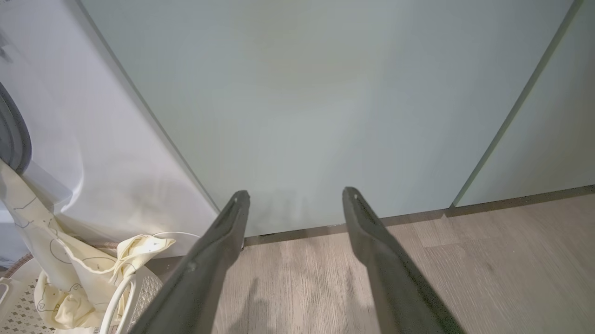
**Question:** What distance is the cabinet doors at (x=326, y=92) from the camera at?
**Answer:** Around 23.1 centimetres

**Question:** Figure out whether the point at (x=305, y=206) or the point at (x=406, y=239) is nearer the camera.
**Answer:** The point at (x=305, y=206)

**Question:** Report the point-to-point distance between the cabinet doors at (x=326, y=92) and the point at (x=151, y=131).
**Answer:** Around 19.1 centimetres

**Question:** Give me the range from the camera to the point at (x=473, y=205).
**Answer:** Around 52.9 centimetres

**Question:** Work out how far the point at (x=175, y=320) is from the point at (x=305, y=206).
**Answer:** Around 33.4 centimetres

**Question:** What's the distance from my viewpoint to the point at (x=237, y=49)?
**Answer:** Around 19.1 centimetres

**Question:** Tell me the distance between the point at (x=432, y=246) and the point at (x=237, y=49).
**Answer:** Around 52.1 centimetres

